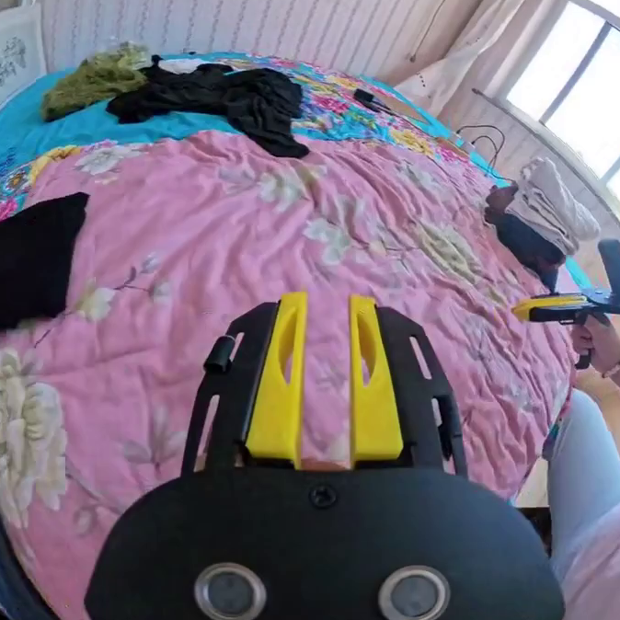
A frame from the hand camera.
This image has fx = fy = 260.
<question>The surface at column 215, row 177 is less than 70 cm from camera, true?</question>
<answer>Yes.</answer>
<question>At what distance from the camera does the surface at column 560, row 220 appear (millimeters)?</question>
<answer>493</answer>
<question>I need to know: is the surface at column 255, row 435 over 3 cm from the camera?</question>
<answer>Yes.</answer>
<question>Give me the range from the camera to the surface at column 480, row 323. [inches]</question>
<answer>15.6</answer>
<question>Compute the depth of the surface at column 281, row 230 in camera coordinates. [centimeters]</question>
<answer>37.2</answer>
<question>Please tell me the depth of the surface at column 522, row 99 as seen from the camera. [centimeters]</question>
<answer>111.7</answer>
